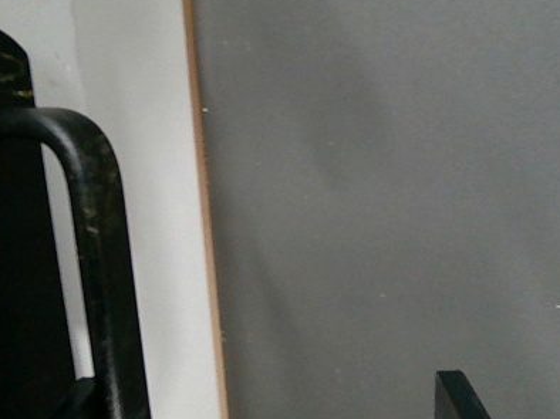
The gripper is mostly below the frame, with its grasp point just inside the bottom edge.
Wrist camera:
Question: The black bar handle at (94, 279) is the target. How far do I shift sideways and vertically to align in centimeters? Round it.
Answer: left 4, then up 5

Question: I'd like the distance from the camera to the black bar handle at (94, 279). (in centimeters) Round it.
Answer: 12

